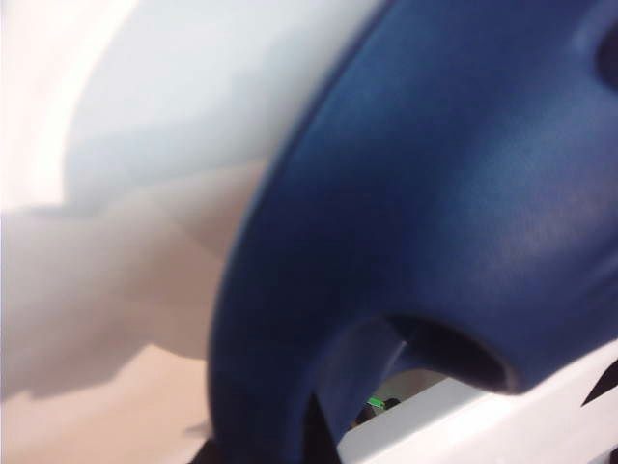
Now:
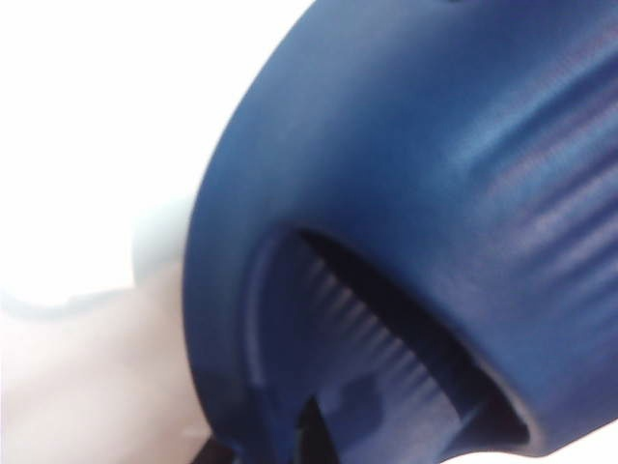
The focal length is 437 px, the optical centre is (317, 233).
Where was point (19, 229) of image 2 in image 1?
out of view
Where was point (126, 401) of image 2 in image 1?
out of view
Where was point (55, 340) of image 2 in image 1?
out of view
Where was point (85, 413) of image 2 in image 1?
out of view
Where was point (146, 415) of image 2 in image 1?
out of view
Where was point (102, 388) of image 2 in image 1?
out of view
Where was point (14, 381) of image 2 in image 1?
out of view
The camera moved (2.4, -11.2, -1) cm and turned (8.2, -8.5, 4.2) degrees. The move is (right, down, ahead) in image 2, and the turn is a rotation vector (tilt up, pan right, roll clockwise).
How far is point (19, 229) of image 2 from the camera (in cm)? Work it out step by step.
Match in image 1: out of view, so can't triangulate
Depth by eye ≈ 10.3 cm
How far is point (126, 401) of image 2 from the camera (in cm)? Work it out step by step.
Match in image 1: out of view, so can't triangulate
Depth by eye ≈ 12.2 cm
